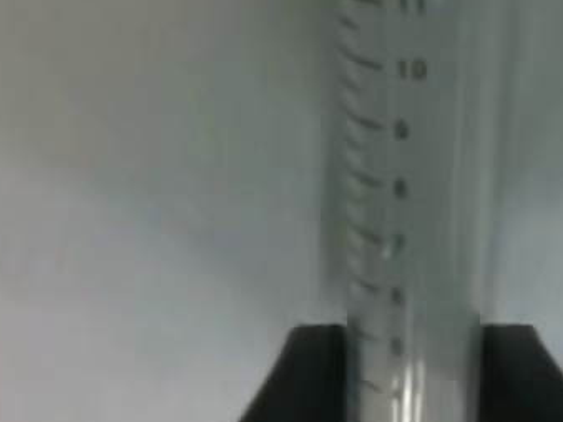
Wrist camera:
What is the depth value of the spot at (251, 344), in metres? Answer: The depth is 0.141 metres.
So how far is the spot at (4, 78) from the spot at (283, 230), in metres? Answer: Straight line: 0.039 metres.
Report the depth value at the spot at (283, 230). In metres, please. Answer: Looks like 0.132 metres.
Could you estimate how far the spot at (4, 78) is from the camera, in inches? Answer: Somewhere near 5.0 inches.
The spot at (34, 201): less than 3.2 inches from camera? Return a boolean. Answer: False
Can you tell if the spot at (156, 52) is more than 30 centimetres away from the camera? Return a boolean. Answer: False
